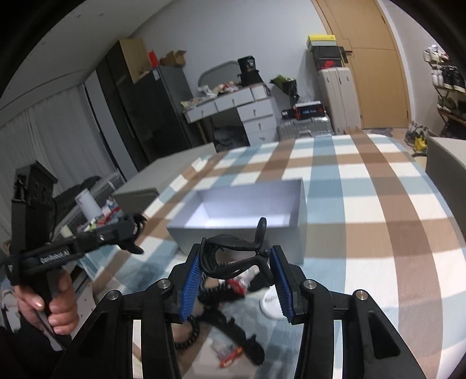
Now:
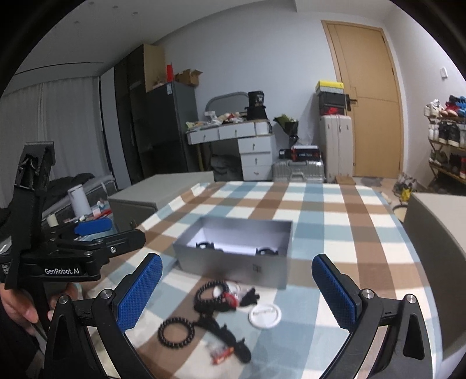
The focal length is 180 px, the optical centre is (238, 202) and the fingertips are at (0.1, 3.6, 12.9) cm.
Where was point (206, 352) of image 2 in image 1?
[212, 353]
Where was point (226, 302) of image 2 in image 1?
[232, 289]
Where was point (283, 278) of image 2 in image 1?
[299, 250]
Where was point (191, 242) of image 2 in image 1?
[190, 222]
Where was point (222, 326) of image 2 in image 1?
[230, 320]
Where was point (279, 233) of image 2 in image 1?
[289, 196]
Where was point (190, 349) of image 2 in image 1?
[195, 350]
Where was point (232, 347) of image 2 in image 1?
[240, 347]
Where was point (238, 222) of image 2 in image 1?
[243, 190]
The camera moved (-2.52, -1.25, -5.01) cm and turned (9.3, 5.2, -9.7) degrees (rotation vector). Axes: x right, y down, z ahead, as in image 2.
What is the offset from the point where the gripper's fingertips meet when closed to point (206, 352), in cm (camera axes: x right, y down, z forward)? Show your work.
Same point in image 1: (212, 353)
Lens distortion: noticeable, but triangulation still works here
Without the rotation = (212, 353) rotated by (-9.3, -5.2, 9.7) degrees = (156, 406)
Disparity in y = 406 - 352 = 54 px
Pixels from centre = 406 - 202 = 204 px
Depth = (focal length * move down - pixels from centre * move ahead) / disparity = (180 * (-1.25) - 204 * (-5.01)) / 54 = (-225 - (-1022.04)) / 54 = 797.04 / 54 = 14.8 cm
Right of the camera ~ -3.6 cm
Down from the camera ~ 16.9 cm
From the fingertips = (right, down, depth) - fingertips = (-3.6, 16.9, 14.8) - (0.1, 3.6, 12.9) = (-3.7, 13.3, 1.9) cm
Between the fingers? no
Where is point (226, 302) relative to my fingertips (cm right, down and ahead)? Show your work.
Same point in image 1: (232, 289)
Lens distortion: noticeable, but triangulation still works here
Without the rotation = (232, 289) rotated by (-9.3, -5.2, 9.7) degrees = (195, 326)
Disparity in x = 195 - 226 = -31 px
Pixels from centre = 195 - 238 = -43 px
Depth = (focal length * move right - pixels from centre * move ahead) / disparity = (180 * (-2.52) - (-43) * (-5.01)) / (-31) = (-453.6 - 215.43) / (-31) = -669.03 / (-31) = 21.6 cm
Right of the camera ~ -1.5 cm
Down from the camera ~ 13.4 cm
From the fingertips = (right, down, depth) - fingertips = (-1.5, 13.4, 21.6) - (0.1, 3.6, 12.9) = (-1.6, 9.8, 8.7) cm
Between the fingers? no
